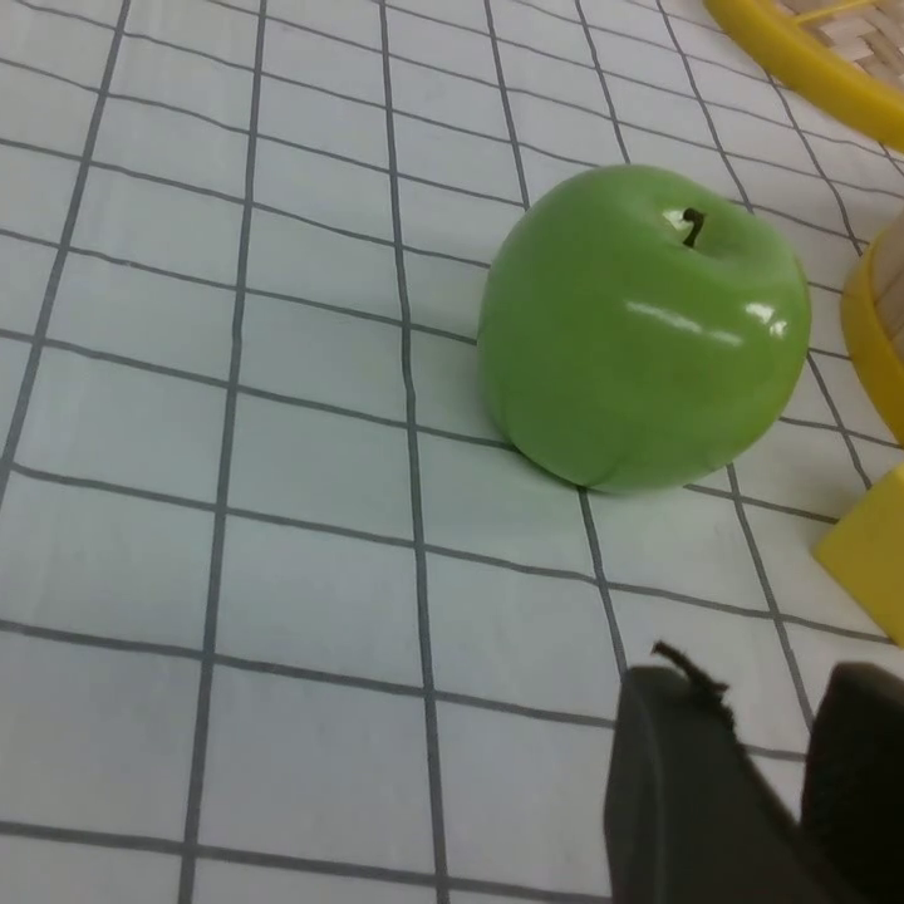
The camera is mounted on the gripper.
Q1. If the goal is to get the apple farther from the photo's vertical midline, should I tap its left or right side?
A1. left

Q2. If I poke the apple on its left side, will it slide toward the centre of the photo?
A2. no

